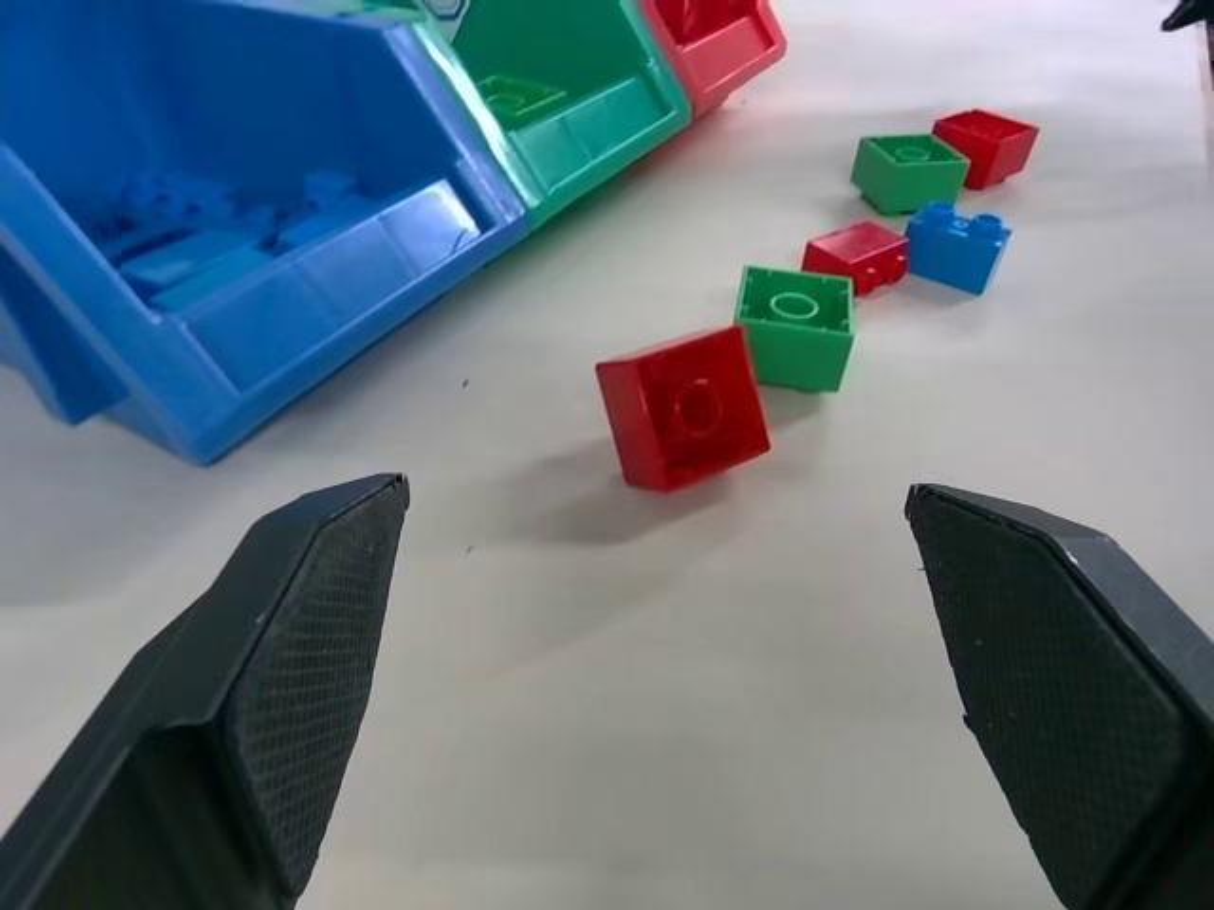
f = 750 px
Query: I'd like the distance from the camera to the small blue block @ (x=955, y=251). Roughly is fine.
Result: 260 millimeters from the camera.
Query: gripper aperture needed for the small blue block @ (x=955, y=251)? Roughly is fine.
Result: 32 millimeters wide.
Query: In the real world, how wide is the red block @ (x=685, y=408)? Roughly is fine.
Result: 36 millimeters
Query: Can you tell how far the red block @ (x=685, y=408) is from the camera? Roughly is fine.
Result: Looks like 177 millimeters.
